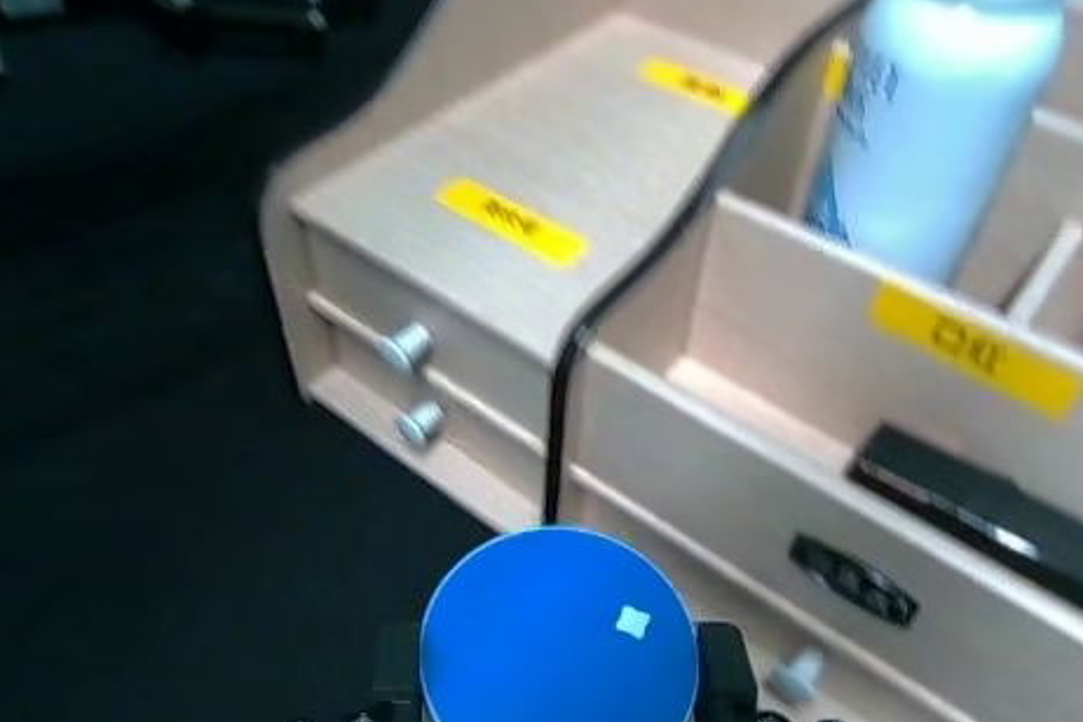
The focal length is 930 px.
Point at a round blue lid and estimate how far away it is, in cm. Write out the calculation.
Pixel: (556, 645)
Endpoints: (420, 661), (697, 661)
Apparent size = 697 - 420 = 277 px
Actual size: about 4.6 cm
Depth = focal length * actual size / apparent size = 930 * 4.6 / 277 = 15.4 cm
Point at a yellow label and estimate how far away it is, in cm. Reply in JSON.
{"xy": [505, 216], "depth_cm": 27.5}
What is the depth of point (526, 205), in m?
0.279
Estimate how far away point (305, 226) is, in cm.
28.4
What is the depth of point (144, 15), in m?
0.293
